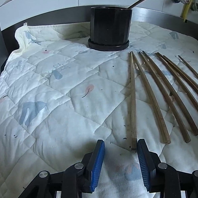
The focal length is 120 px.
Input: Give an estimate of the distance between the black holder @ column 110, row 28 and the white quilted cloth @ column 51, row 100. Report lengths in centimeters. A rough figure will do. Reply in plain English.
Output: Straight-line distance, the black holder @ column 110, row 28 to the white quilted cloth @ column 51, row 100: 20 centimeters.
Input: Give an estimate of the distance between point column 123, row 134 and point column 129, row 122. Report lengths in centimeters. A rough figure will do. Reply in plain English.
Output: Straight-line distance, point column 123, row 134 to point column 129, row 122: 2 centimeters.
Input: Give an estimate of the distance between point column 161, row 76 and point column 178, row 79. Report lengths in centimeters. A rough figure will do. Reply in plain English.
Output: Straight-line distance, point column 161, row 76 to point column 178, row 79: 4 centimeters.
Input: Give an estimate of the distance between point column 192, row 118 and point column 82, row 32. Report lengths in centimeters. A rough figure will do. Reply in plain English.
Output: Straight-line distance, point column 192, row 118 to point column 82, row 32: 39 centimeters.
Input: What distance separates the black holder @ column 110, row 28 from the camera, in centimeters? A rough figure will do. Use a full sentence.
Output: The distance from the camera to the black holder @ column 110, row 28 is 25 centimeters.
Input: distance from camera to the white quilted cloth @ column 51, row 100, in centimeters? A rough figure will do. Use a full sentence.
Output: Along the camera's viewing axis, the white quilted cloth @ column 51, row 100 is 17 centimeters out.
